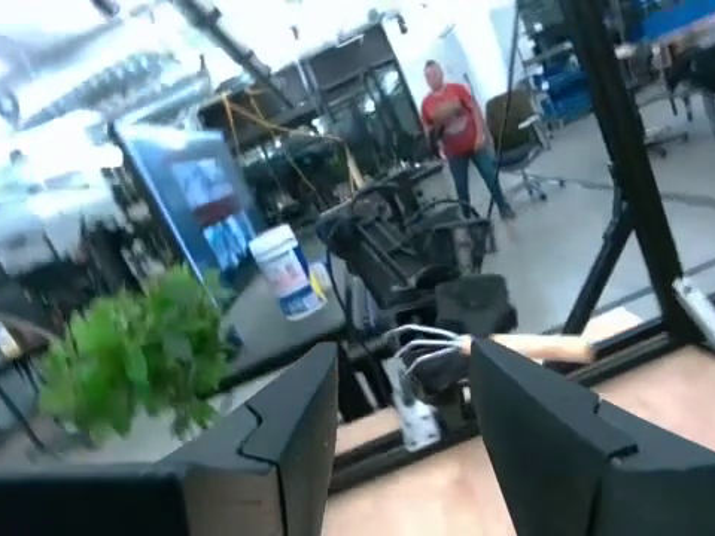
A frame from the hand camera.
the spot at (14, 168) depth value ... 4.1 m
deeper of the spot at (556, 182) and the spot at (26, 308) ... the spot at (556, 182)
sensor-to-spot at (464, 448) distance ... 0.7 m
the spot at (280, 151) depth from viewpoint ... 4.2 m
the spot at (280, 73) camera distance ... 4.5 m
